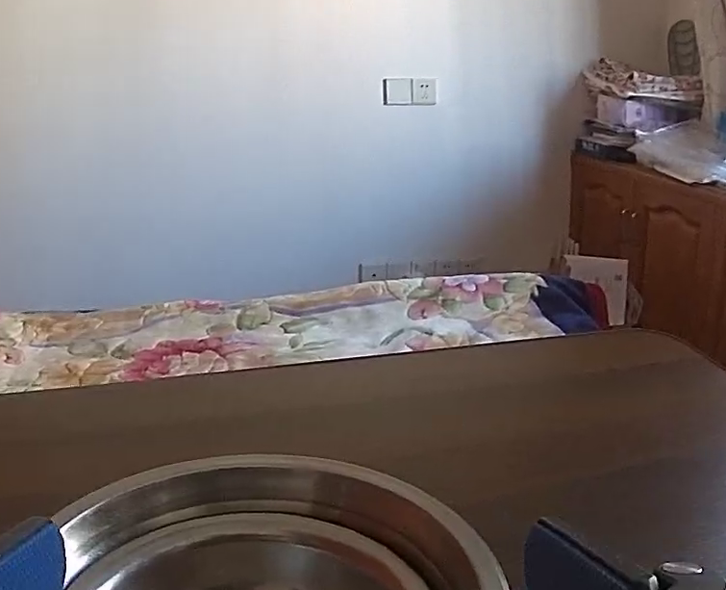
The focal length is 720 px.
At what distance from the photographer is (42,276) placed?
205.5 cm

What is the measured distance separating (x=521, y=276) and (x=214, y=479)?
1389mm

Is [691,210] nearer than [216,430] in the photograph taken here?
No

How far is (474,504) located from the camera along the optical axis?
1.258ft

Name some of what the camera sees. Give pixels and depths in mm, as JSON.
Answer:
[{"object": "dark table", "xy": [583, 423], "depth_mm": 470}]

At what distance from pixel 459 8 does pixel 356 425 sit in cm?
196.1

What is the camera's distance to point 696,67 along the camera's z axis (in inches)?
84.29

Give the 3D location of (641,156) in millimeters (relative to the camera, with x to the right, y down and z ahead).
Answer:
(819, -415, 1971)

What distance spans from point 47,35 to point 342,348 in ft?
4.446

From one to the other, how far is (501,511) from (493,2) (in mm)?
2093

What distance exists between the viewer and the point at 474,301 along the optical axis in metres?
1.493

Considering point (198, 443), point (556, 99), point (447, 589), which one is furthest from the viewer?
point (556, 99)

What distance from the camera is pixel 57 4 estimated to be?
72.56 inches

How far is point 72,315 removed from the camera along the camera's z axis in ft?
4.718

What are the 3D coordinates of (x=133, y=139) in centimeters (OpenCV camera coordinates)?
(-66.9, -47.1, 201.6)

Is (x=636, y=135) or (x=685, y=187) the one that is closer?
(x=685, y=187)

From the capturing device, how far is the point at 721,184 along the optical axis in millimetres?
1703

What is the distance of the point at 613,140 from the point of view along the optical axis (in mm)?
2130
